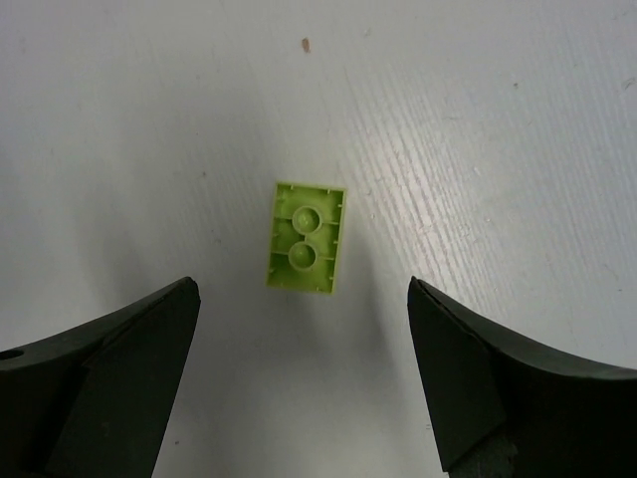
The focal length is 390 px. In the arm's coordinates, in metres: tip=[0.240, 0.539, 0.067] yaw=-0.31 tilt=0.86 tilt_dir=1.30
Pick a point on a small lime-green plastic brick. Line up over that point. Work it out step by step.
Small lime-green plastic brick: pixel (309, 213)
Going straight down, the gripper lands at: (307, 279)
Error right in the picture ≈ 0.000 m
Error up in the picture ≈ 0.029 m
Picture right, in the arm's axes = (cos(yaw), sin(yaw)) = (cos(-0.31), sin(-0.31)) = (0.952, -0.305)
Picture up, in the arm's axes = (-sin(yaw), cos(yaw)) = (0.305, 0.952)
Move = error right * picture right + error up * picture up = 0.000 * (0.952, -0.305) + 0.029 * (0.305, 0.952) = (0.009, 0.028) m
Goal = tip + move = (0.240, 0.539) + (0.009, 0.028) = (0.249, 0.567) m
Distance to move = sqrt(0.009^2 + 0.028^2) = 0.029 m
Already lined up (within 0.02 m)? 0.029 >= 0.02, so no
